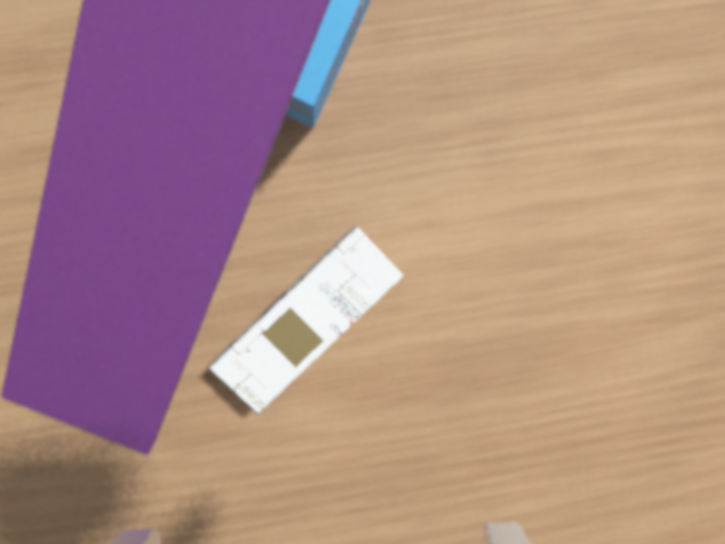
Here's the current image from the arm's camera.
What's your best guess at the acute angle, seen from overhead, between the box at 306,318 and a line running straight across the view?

43 degrees

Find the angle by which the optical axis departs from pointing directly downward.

8 degrees

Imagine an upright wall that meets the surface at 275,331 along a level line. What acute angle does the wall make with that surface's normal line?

0 degrees

